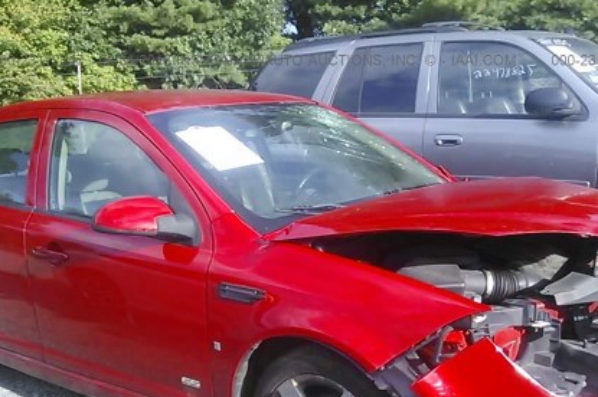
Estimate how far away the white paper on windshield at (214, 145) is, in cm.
342.8
